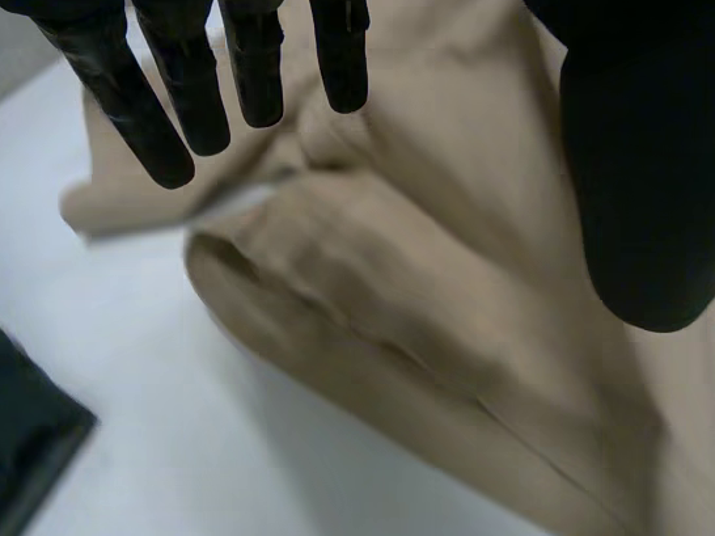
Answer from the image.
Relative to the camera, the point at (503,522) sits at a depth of 18.6 cm.
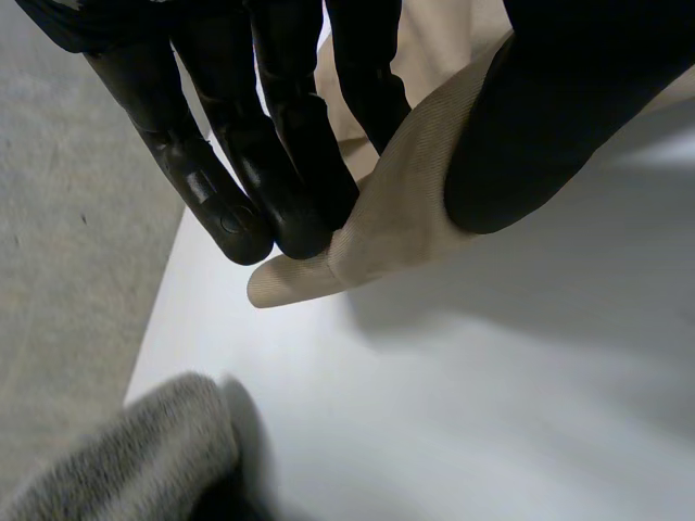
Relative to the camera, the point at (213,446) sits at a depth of 25.9 cm.
